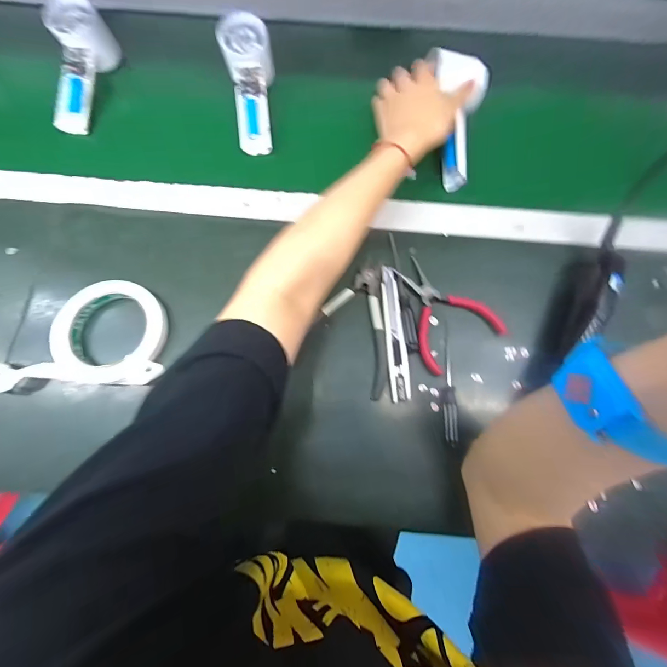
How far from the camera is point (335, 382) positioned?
371 millimetres

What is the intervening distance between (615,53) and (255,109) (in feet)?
1.648

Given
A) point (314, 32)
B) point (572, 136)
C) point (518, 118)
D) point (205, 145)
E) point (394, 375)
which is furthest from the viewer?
point (205, 145)

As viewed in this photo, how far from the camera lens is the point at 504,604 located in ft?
0.817

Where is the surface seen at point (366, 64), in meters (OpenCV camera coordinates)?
(0.079, -0.630, 0.773)

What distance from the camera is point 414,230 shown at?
0.382m

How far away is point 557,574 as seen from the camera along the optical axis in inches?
9.36

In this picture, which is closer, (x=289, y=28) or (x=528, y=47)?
(x=528, y=47)

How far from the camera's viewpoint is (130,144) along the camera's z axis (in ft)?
2.557

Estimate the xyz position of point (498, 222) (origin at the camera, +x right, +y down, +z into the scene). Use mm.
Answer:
(195, -131, 390)

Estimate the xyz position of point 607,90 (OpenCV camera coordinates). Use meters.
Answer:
(0.391, -0.346, 0.466)

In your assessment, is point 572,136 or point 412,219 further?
point 572,136

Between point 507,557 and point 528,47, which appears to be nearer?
point 507,557

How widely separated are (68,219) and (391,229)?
371 millimetres

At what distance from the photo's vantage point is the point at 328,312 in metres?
0.352

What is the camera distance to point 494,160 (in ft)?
2.110

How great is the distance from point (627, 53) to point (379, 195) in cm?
44.4

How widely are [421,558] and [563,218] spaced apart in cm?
47.3

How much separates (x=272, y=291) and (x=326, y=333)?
0.137 meters

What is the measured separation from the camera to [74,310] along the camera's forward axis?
13.51 inches

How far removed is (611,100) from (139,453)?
690 mm

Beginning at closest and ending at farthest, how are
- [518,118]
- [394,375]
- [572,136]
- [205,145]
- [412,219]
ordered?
1. [394,375]
2. [412,219]
3. [572,136]
4. [518,118]
5. [205,145]

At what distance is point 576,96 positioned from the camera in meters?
0.494
